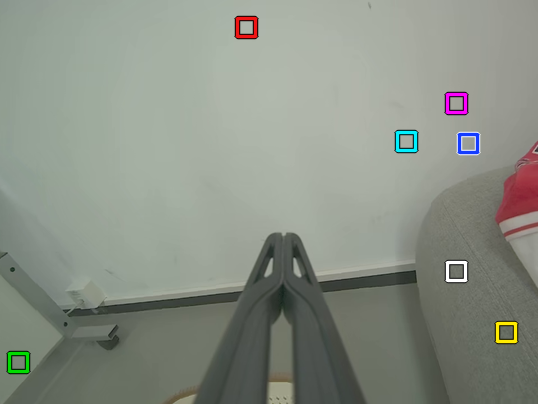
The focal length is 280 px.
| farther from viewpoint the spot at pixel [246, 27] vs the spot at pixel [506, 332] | spot at pixel [246, 27] |
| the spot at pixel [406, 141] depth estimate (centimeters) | 50.5 |
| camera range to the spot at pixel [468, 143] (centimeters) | 48.0 |
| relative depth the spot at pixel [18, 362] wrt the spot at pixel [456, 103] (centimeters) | 24.0 |
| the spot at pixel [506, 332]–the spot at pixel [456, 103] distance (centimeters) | 39.6 |
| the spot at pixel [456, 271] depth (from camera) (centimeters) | 29.2 |
